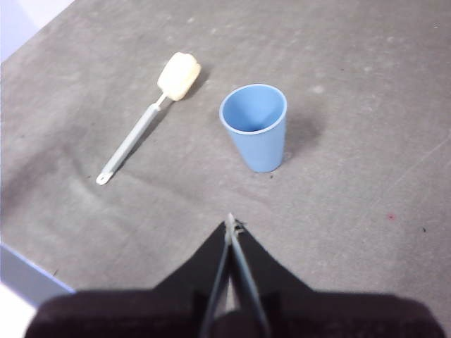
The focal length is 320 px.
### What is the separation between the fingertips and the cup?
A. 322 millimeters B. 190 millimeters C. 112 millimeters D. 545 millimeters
A.

